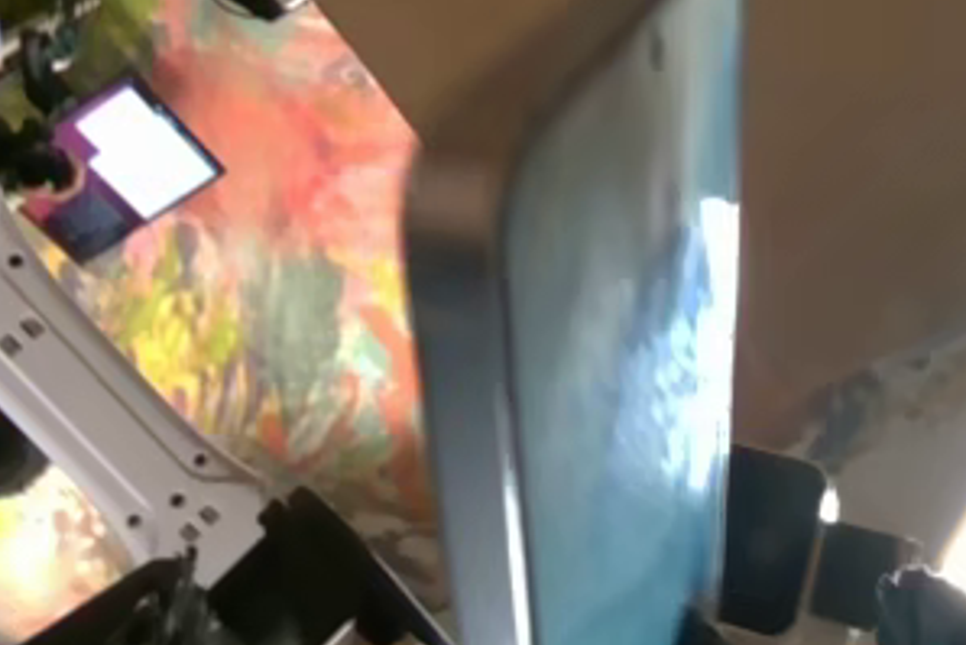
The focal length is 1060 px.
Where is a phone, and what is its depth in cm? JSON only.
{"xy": [147, 163], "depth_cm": 243.1}
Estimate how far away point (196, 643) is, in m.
0.091
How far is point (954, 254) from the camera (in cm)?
97.3
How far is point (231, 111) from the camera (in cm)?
253.4
